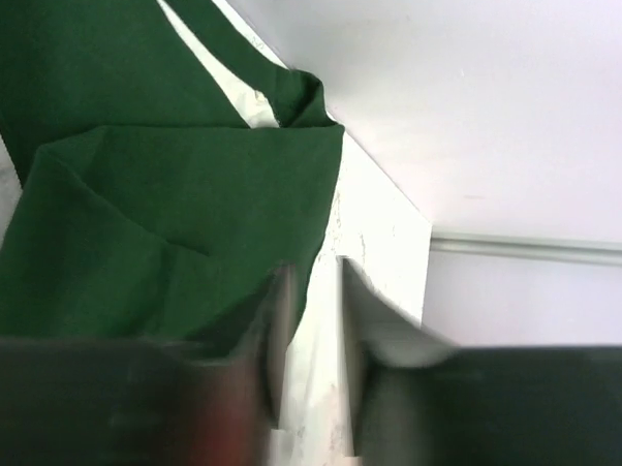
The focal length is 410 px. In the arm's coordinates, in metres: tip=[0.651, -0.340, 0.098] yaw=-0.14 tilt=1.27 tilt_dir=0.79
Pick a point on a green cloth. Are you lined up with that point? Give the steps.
Green cloth: at (161, 208)
Spot straight below the gripper: (180, 261)
Error right in the image ~ -0.011 m
Error up in the image ~ 0.024 m
Image right, in the arm's axes = (cos(yaw), sin(yaw)) = (cos(-0.14), sin(-0.14)) = (0.990, -0.140)
Image up, in the arm's axes = (-sin(yaw), cos(yaw)) = (0.140, 0.990)
Move = error right * image right + error up * image up = -0.011 * (0.990, -0.140) + 0.024 * (0.140, 0.990) = (-0.008, 0.025) m
Goal = tip + move = (0.651, -0.340) + (-0.008, 0.025) = (0.643, -0.315) m
Length of the move = sqrt((-0.008)**2 + 0.025**2) = 0.026 m
Lined up (within 0.02 m)? 0.026 >= 0.02, so no
